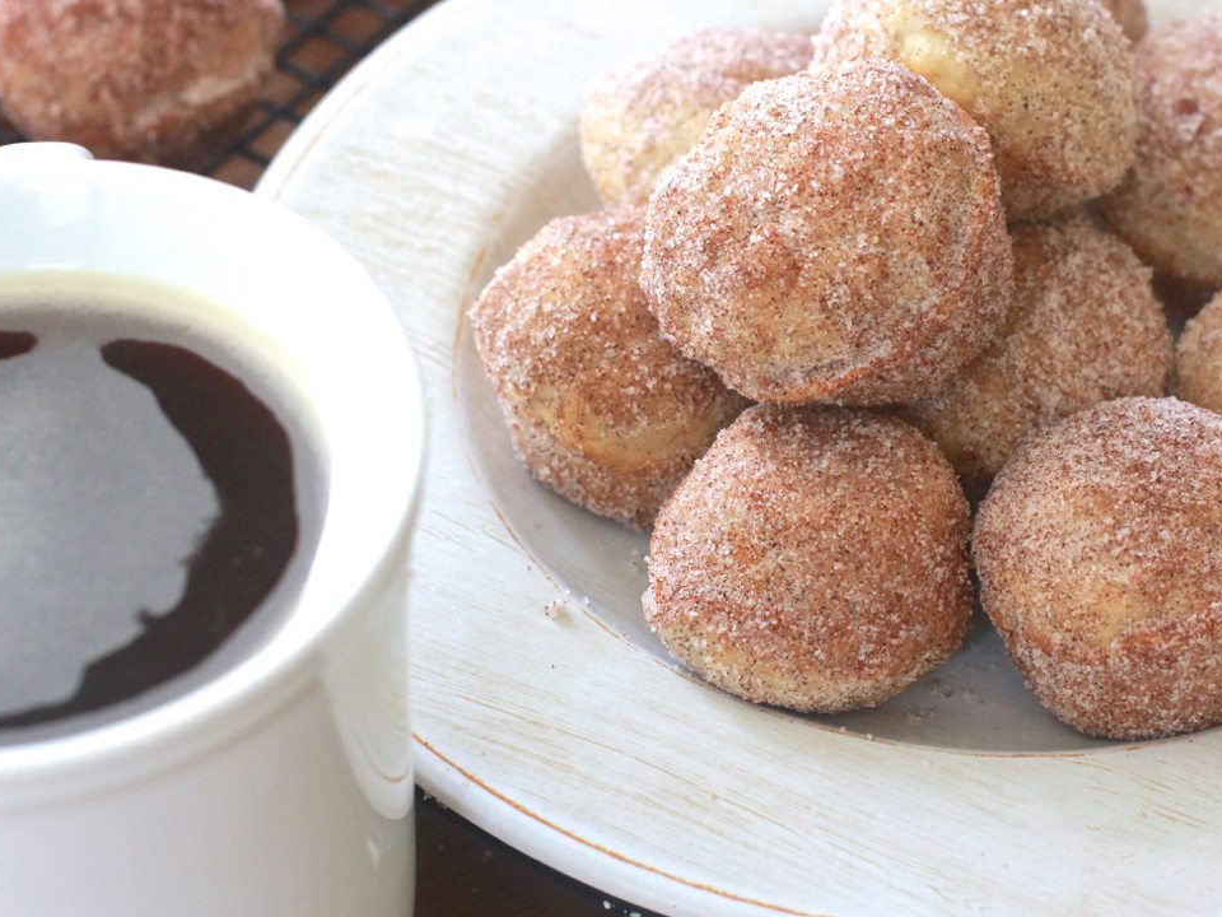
Question: Which is closer to the camera if you compare the surface at <666, 78> and the cinnamon sugar donut muffin at pixel <831, 240>?
A. the surface at <666, 78> B. the cinnamon sugar donut muffin at pixel <831, 240>
Answer: B

Question: Does the sugar coated muffin ball at pixel <1148, 564> appear closer to the camera than the surface at <476, 42> in this picture?
A. Yes B. No
Answer: A

Question: What is the depth value of the surface at <956, 234>?
A. 12.4 centimetres B. 19.0 centimetres C. 29.2 centimetres
Answer: C

Question: I want to know how far the surface at <824, 198> is from the camera.
A. 28.9 centimetres B. 18.2 centimetres
Answer: A

Question: From the surface at <824, 198>, how far is the surface at <476, 42>?
A. 11.4 centimetres B. 43.4 centimetres C. 22.2 centimetres D. 84.7 centimetres
Answer: A

